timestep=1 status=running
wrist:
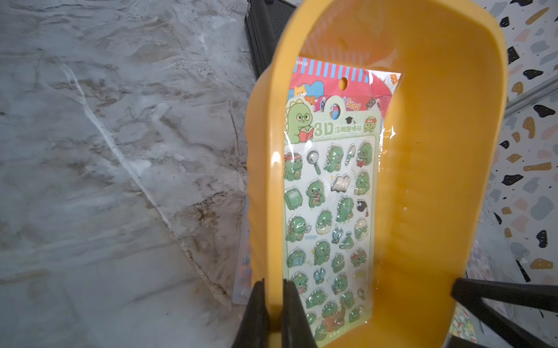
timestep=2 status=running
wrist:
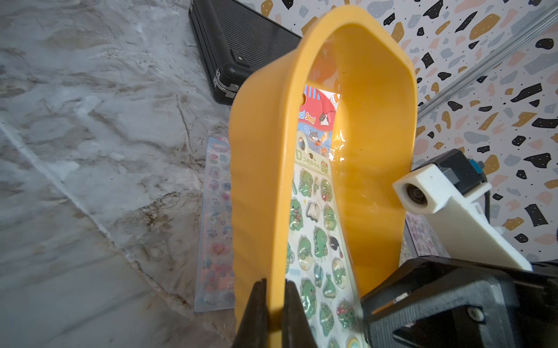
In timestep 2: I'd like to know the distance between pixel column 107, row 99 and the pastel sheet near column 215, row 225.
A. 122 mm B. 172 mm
B. 172 mm
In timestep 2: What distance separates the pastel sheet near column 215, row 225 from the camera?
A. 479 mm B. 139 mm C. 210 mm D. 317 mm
C. 210 mm
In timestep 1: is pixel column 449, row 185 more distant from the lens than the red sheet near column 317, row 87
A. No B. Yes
B. Yes
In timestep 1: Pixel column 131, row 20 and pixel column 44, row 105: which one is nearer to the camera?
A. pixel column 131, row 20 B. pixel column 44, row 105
B. pixel column 44, row 105
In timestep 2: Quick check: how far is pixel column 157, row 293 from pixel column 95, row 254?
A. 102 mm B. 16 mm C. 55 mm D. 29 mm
C. 55 mm
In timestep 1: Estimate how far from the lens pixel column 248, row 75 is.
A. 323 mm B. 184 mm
A. 323 mm
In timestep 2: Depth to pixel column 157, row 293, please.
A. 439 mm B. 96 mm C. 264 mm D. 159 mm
D. 159 mm
